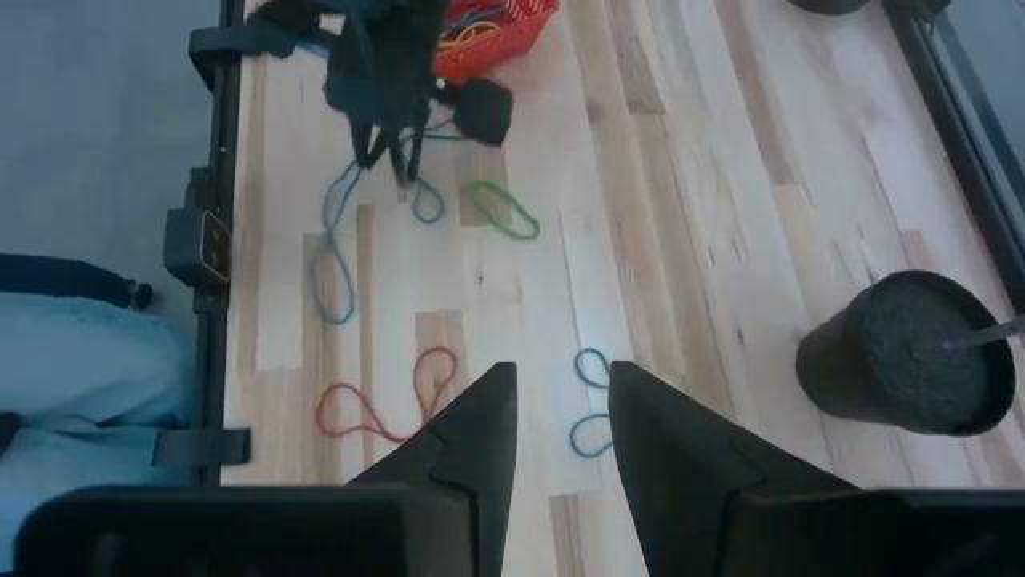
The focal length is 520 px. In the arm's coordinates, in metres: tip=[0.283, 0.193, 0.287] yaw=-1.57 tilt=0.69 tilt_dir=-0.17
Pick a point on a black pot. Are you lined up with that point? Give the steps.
Black pot: pixel (873, 361)
Where the gripper would land, going straight down: (474, 439)
Offset right in the image ≈ 0.277 m
Offset up in the image ≈ 0.052 m
Image right, in the arm's axes = (cos(yaw), sin(yaw)) = (cos(-1.57), sin(-1.57)) = (0.001, -1.000)
Image up, in the arm's axes = (-sin(yaw), cos(yaw)) = (1.000, 0.001)
Move = offset right × image right + offset up × image up = 0.277 × (0.001, -1.000) + 0.052 × (1.000, 0.001) = (0.052, -0.277) m
Goal = tip + move = (0.283, 0.193) + (0.052, -0.277) = (0.335, -0.084) m
Distance to move = √(0.052² + (-0.277)²) = 0.282 m
Lined up (within 0.02 m)? 0.282 ≥ 0.02, so no
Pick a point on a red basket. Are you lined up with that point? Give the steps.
Red basket: pixel (492, 47)
Where the gripper would land, going straight down: (474, 439)
Offset right in the image ≈ 0.005 m
Offset up in the image ≈ 0.347 m
Image right, in the arm's axes = (cos(yaw), sin(yaw)) = (cos(-1.57), sin(-1.57)) = (0.001, -1.000)
Image up, in the arm's axes = (-sin(yaw), cos(yaw)) = (1.000, 0.001)
Move = offset right × image right + offset up × image up = 0.005 × (0.001, -1.000) + 0.347 × (1.000, 0.001) = (0.347, -0.005) m
Goal = tip + move = (0.283, 0.193) + (0.347, -0.005) = (0.630, 0.188) m
Distance to move = √(0.347² + (-0.005)²) = 0.347 m
Lined up (within 0.02 m)? 0.347 ≥ 0.02, so no
